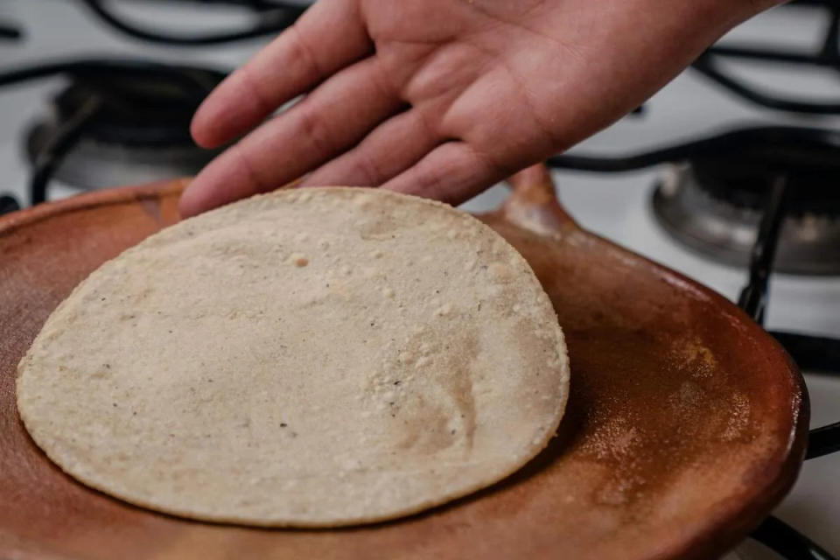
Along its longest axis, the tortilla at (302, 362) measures 14.8 cm.
